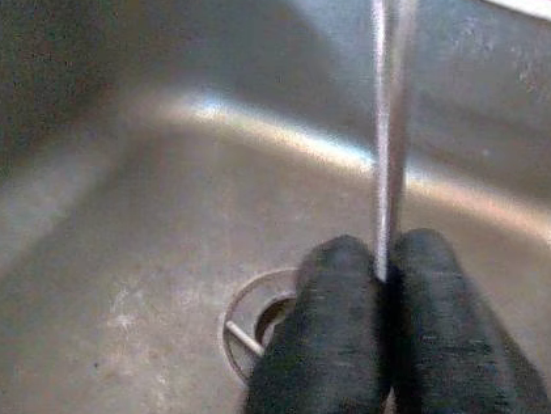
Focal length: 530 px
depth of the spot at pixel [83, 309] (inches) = 11.2
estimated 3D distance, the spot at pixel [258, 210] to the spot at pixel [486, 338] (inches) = 10.8
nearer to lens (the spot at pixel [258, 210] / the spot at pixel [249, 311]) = spot at pixel [249, 311]
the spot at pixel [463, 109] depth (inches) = 12.3
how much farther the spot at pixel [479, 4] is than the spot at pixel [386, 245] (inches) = 7.4
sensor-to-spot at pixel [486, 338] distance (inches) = 2.4
